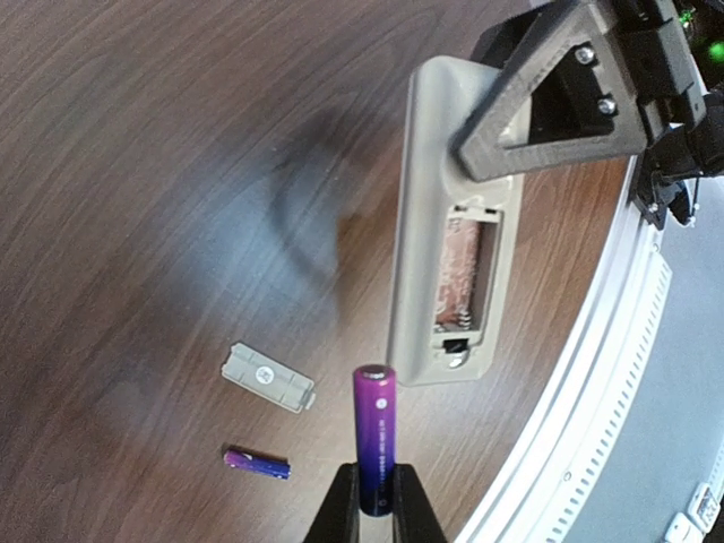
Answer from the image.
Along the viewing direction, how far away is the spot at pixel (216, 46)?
From the viewpoint of this photo, the spot at pixel (216, 46) is 241 millimetres away.

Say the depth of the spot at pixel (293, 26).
Along the camera's viewing axis, the spot at pixel (293, 26) is 261 millimetres out.

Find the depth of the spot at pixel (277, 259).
Relative to the camera, the spot at pixel (277, 259) sits at a depth of 242 millimetres.

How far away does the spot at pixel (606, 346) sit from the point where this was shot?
The estimated depth of the spot at pixel (606, 346) from the camera is 324 millimetres.

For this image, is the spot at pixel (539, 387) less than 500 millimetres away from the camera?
yes

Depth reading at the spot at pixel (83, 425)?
The range from the camera to the spot at pixel (83, 425) is 190 millimetres.

